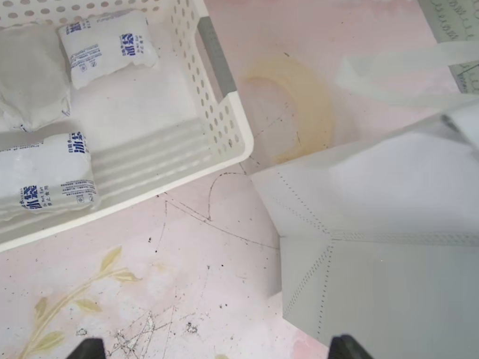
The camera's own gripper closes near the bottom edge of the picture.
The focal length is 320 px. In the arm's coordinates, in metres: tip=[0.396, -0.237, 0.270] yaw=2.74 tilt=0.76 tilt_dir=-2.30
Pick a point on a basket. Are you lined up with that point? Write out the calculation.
Basket: pixel (162, 121)
Going straight down, the gripper lands at: (146, 288)
Offset right in the picture ~ 0.010 m
Offset up in the picture ~ 0.178 m
Picture right, in the arm's axes = (cos(yaw), sin(yaw)) = (cos(2.74), sin(2.74)) = (-0.920, 0.391)
Picture up, in the arm's axes = (-sin(yaw), cos(yaw)) = (-0.391, -0.920)
Move = offset right * picture right + offset up * picture up = 0.010 * (-0.920, 0.391) + 0.178 * (-0.391, -0.920) = (-0.079, -0.160) m
New position = tip + move = (0.396, -0.237) + (-0.079, -0.160) = (0.317, -0.397) m
Length of the move = sqrt((-0.079)**2 + (-0.160)**2) = 0.178 m
Lined up (within 0.02 m)? 0.178 >= 0.02, so no
